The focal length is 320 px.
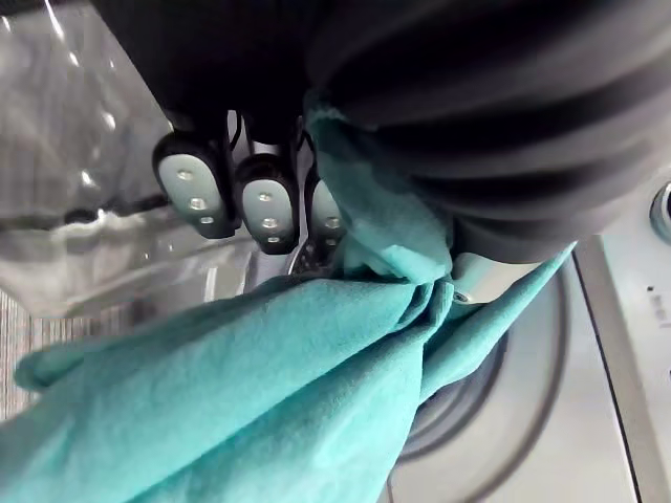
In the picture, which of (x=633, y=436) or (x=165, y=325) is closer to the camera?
(x=165, y=325)

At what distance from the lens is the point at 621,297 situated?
0.715 ft

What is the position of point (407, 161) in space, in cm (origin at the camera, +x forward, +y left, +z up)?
(6.5, -1.3, 2.0)

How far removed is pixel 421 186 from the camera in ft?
0.231

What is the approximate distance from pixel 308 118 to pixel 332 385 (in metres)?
0.063

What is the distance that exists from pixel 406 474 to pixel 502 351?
0.160 meters

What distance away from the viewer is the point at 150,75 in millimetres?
70

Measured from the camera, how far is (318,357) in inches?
2.85

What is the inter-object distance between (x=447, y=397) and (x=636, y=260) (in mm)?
186

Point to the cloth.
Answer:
(263,398)

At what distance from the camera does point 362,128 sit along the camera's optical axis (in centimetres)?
6.8

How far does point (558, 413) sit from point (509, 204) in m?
0.250

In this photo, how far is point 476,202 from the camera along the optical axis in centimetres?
6.5

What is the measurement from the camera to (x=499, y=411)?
265mm

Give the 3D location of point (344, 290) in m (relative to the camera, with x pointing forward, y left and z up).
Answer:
(0.078, 0.000, -0.007)

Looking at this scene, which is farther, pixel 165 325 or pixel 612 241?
pixel 612 241

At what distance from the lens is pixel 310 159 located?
0.305ft
